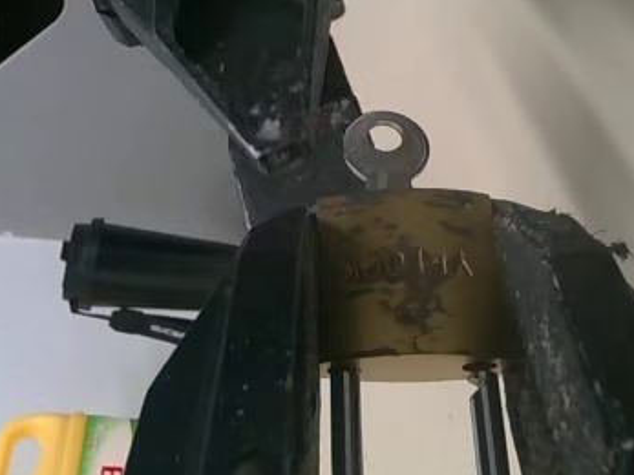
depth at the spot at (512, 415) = 9 cm.
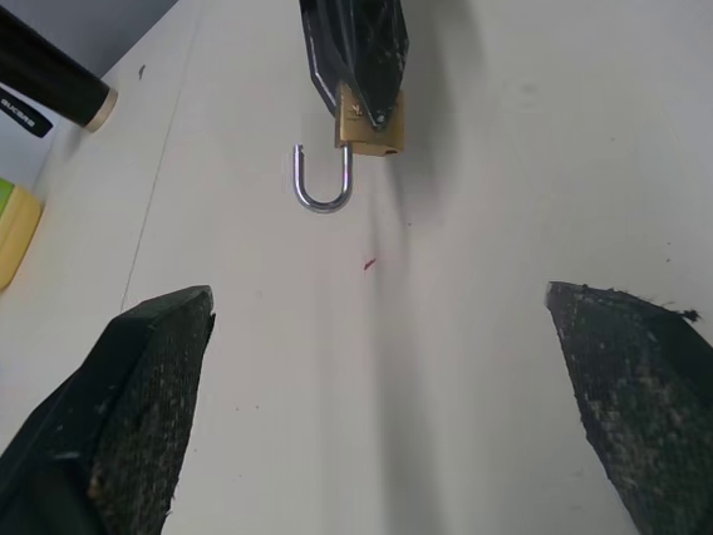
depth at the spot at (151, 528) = 7 cm.
